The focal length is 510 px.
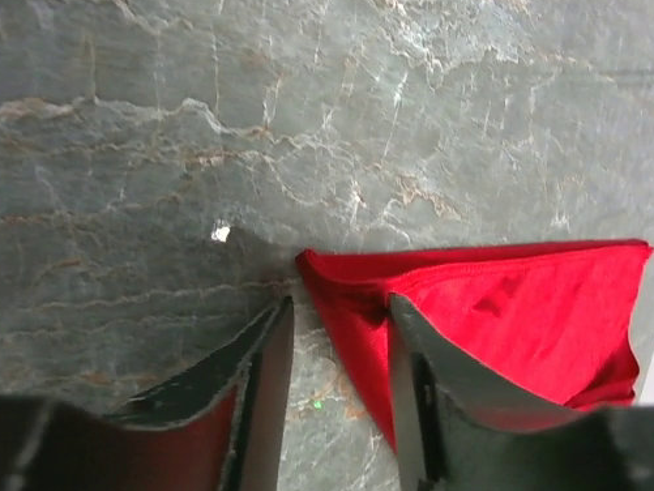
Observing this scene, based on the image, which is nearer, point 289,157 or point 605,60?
point 289,157

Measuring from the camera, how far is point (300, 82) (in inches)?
5.51

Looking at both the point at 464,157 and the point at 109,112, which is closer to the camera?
the point at 109,112

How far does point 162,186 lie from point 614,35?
0.305 m

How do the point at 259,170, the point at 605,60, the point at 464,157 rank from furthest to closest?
the point at 605,60
the point at 464,157
the point at 259,170

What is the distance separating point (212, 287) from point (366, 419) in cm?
9.7

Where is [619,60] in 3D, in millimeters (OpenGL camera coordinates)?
(189, 119, -321)

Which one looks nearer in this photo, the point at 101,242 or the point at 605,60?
the point at 101,242

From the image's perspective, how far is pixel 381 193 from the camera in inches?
6.90

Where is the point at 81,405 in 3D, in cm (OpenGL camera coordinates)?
(-5.5, -3.6, -11.5)

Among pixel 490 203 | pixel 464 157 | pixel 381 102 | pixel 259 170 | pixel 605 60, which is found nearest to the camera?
pixel 259 170

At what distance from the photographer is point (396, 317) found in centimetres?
12.5

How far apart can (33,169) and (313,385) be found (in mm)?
108

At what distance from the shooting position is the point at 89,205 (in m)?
0.107

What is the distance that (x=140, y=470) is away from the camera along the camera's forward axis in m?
0.045

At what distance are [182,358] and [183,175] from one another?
46mm

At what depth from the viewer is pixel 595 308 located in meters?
0.388

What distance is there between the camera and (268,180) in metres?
0.139

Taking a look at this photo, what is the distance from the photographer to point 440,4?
0.579ft

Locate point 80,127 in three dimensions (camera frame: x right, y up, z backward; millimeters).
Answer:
(-49, 24, -103)

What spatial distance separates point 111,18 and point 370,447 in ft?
0.566

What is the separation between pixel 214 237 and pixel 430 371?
6.7 cm

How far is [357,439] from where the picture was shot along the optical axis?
0.196m
